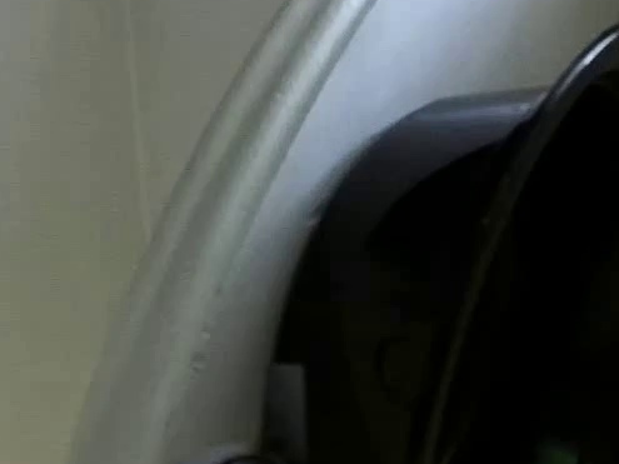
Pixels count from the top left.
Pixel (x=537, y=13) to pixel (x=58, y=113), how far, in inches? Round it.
about 11 inches
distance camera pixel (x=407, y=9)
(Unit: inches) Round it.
about 9 inches
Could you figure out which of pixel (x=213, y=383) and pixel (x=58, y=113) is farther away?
pixel (x=58, y=113)
